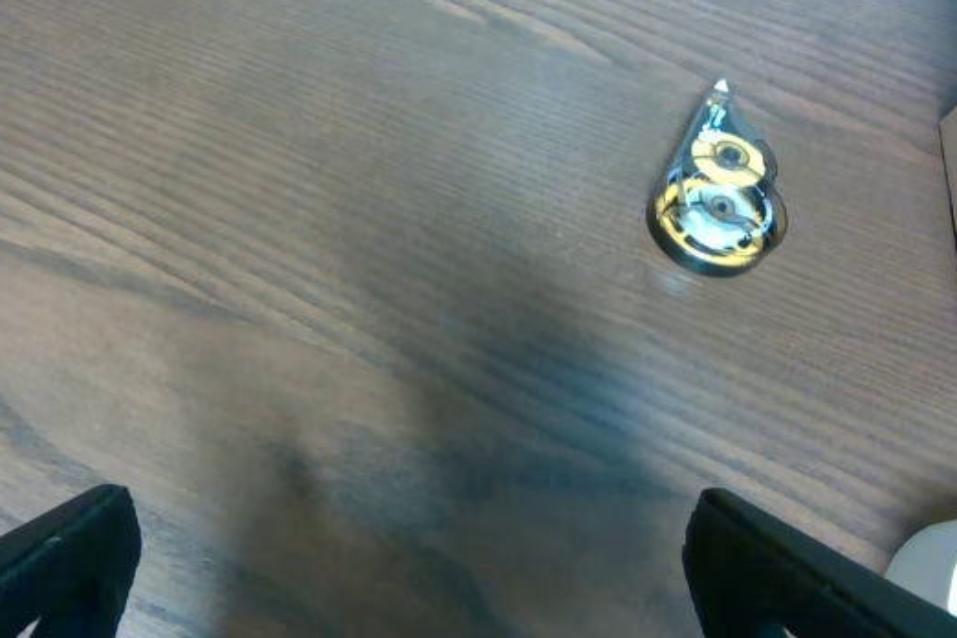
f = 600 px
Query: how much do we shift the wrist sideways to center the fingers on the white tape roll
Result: right by 14.1 cm
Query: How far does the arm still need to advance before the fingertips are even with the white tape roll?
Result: 4.0 cm
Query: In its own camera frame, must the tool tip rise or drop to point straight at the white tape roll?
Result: down
